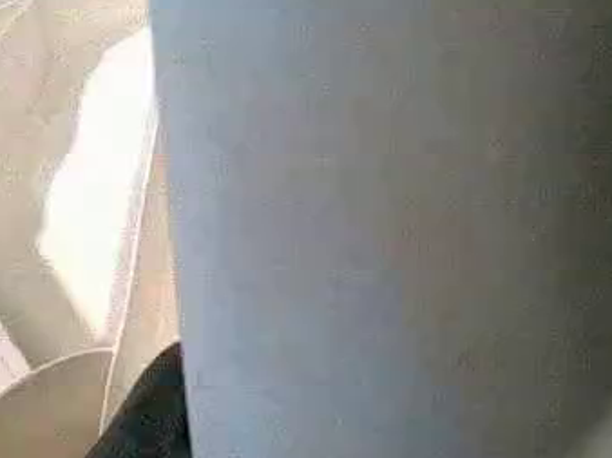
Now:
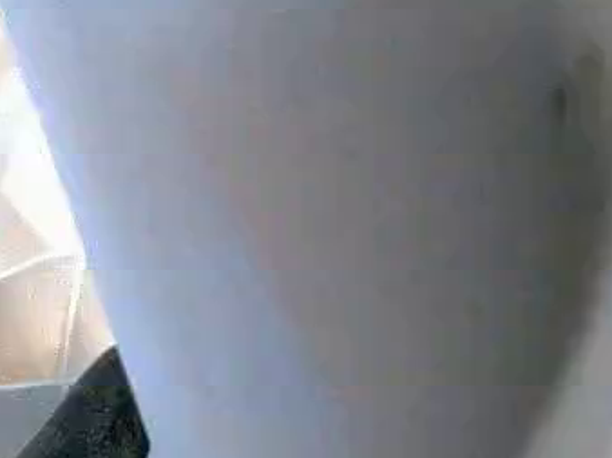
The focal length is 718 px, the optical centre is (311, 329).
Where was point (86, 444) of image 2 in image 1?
on the gripper
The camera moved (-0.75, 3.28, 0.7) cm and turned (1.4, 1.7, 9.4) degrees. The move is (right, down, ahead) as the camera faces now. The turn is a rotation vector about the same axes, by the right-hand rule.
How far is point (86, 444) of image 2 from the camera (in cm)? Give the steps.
Match in image 1: it moves with the camera, so can't triangulate
Depth ≈ 7.7 cm
